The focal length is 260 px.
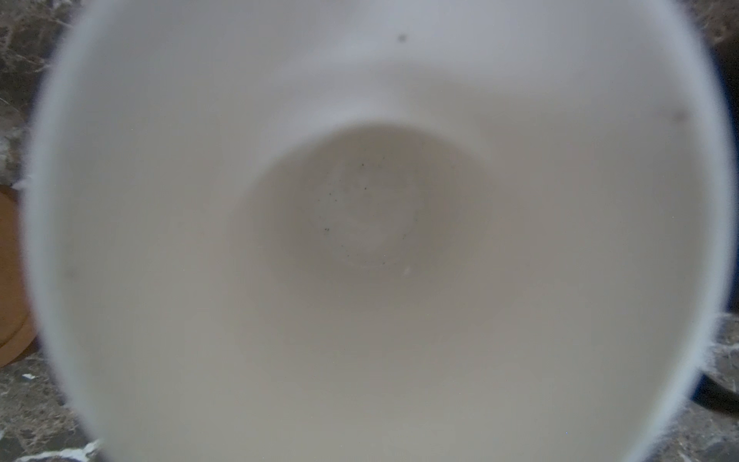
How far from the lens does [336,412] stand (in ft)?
0.254

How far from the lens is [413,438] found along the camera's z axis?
0.104m

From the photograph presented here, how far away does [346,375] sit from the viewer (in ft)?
0.274

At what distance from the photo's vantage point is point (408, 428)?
106 mm
